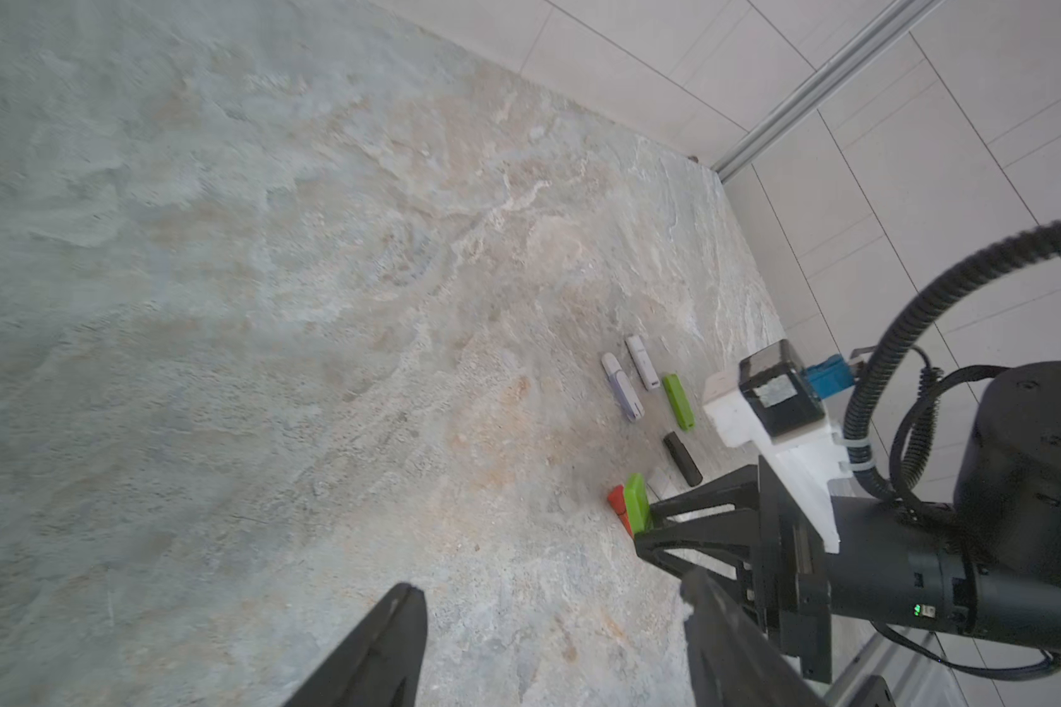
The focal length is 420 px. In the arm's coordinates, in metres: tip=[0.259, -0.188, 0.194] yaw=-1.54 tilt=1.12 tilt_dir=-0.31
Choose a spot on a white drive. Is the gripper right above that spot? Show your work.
White drive: pixel (643, 363)
Spot straight below the gripper: (363, 615)
Gap right in the picture ~ 0.220 m
Gap up in the picture ~ 0.210 m
Picture right, in the arm's axes = (cos(yaw), sin(yaw)) = (cos(-1.54), sin(-1.54)) = (0.031, -1.000)
Picture up, in the arm's axes = (-sin(yaw), cos(yaw)) = (1.000, 0.031)
Move = gap right * picture right + gap up * picture up = 0.220 * (0.031, -1.000) + 0.210 * (1.000, 0.031) = (0.217, -0.213) m
Goal = tip + move = (0.259, -0.188) + (0.217, -0.213) = (0.476, -0.401) m
Distance to move = sqrt(0.217**2 + (-0.213)**2) = 0.304 m
Lined up (within 0.02 m)? 0.304 >= 0.02, so no
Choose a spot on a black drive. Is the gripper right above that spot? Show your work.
Black drive: pixel (683, 460)
Spot straight below the gripper: (363, 615)
Gap right in the picture ~ 0.262 m
Gap up in the picture ~ 0.124 m
Picture right, in the arm's axes = (cos(yaw), sin(yaw)) = (cos(-1.54), sin(-1.54)) = (0.031, -1.000)
Picture up, in the arm's axes = (-sin(yaw), cos(yaw)) = (1.000, 0.031)
Move = gap right * picture right + gap up * picture up = 0.262 * (0.031, -1.000) + 0.124 * (1.000, 0.031) = (0.132, -0.258) m
Goal = tip + move = (0.259, -0.188) + (0.132, -0.258) = (0.391, -0.446) m
Distance to move = sqrt(0.132**2 + (-0.258)**2) = 0.290 m
Lined up (within 0.02 m)? 0.290 >= 0.02, so no
